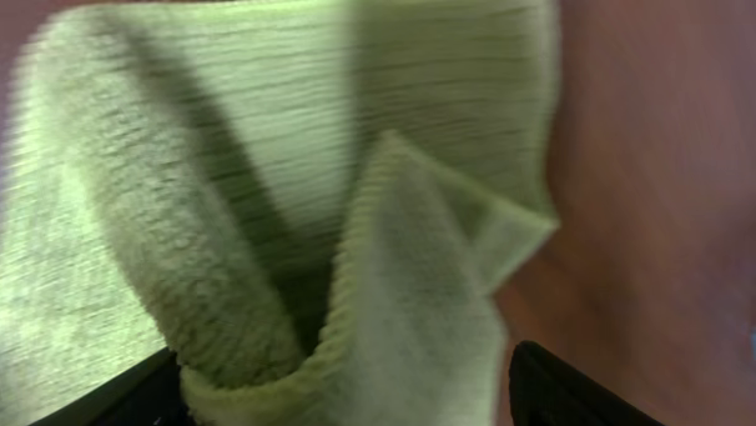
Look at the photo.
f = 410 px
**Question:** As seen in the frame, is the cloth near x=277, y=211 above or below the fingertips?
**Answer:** above

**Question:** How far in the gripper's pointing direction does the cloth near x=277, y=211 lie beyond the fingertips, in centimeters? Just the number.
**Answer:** 4.4

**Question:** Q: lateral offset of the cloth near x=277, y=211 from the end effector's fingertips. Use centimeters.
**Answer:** left by 2.4

